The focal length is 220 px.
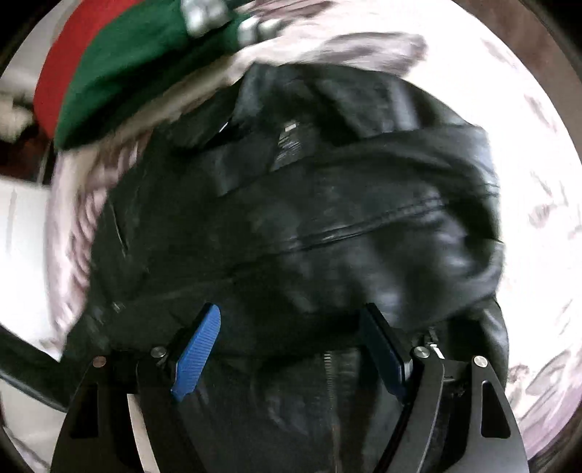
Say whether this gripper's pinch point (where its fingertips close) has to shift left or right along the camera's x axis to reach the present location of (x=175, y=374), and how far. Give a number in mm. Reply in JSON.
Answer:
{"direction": "left", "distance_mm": 42}

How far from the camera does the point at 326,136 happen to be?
0.535 ft

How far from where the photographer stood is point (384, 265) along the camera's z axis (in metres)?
0.117

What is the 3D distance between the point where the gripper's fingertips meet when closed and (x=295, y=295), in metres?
0.006

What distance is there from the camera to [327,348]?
123mm

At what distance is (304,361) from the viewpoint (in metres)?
0.134

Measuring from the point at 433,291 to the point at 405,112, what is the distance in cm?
14.0

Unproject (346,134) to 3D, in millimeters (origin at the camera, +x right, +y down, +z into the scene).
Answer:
(42, -80, 156)

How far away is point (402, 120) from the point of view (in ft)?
0.481

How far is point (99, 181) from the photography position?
30.0 centimetres

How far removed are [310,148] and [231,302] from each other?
0.127 metres

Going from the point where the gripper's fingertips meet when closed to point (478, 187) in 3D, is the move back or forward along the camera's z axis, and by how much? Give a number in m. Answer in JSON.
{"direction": "back", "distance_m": 0.024}

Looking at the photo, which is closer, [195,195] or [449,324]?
[449,324]

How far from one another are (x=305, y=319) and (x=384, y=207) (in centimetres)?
7.8

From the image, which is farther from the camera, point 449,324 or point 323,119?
point 323,119

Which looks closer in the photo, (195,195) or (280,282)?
(280,282)

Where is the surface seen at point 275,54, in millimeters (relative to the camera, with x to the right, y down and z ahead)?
(-18, -233, 215)

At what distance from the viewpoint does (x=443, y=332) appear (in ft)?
0.364

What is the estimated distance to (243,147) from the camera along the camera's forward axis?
18.3 cm

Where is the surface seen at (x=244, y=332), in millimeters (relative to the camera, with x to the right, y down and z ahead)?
(-30, 60, 139)

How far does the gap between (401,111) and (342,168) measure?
3.24 inches

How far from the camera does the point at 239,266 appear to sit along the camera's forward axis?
0.144 meters

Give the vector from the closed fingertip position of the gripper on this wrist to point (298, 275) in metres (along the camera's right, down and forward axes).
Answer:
(0.003, -0.017, 0.001)

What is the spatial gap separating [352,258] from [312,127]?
11.2 cm
